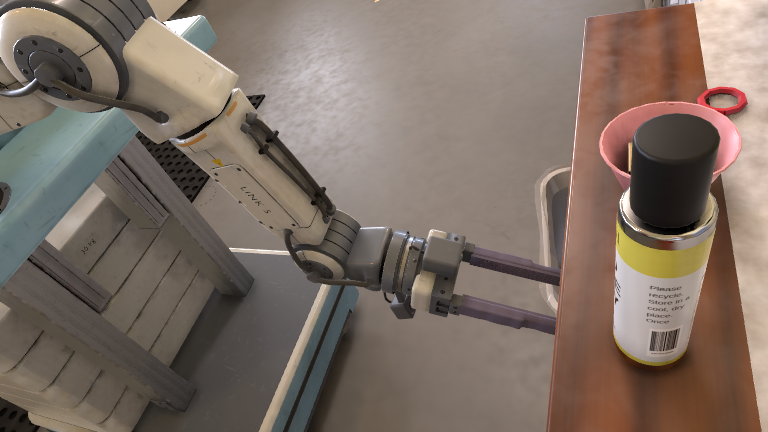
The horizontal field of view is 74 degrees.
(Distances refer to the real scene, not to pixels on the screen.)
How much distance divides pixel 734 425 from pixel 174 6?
383.1 cm

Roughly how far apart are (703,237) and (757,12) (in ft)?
1.694

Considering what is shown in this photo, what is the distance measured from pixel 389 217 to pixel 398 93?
27.61 inches

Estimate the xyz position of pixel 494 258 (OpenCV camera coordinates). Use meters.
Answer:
(0.117, 0.045, 0.538)

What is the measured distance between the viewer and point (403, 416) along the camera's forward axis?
3.900 ft

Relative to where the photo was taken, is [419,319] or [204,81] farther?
[419,319]

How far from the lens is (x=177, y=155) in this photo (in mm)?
2317

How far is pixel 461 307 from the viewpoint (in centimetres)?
50.6

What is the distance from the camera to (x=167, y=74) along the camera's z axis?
38.6 centimetres

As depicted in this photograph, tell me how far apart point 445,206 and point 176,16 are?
304.5 cm

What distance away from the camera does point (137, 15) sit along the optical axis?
38.9 centimetres

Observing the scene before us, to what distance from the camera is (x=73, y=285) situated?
87.7 centimetres

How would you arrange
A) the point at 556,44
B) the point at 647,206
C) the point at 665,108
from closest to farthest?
the point at 647,206 → the point at 665,108 → the point at 556,44

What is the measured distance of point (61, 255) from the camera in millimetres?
860

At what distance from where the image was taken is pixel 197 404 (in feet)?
3.668

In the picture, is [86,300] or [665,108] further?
[86,300]

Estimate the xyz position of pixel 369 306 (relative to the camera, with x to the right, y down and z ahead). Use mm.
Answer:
(-41, 255, 1430)

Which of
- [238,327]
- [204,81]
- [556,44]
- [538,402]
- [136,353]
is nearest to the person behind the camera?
[204,81]

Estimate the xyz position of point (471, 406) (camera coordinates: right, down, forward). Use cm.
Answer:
(20.0, 43.4, 115.6)

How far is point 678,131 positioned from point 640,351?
0.183 m

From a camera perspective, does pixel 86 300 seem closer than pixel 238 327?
Yes

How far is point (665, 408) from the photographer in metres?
0.361

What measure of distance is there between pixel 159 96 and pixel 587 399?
1.315 feet
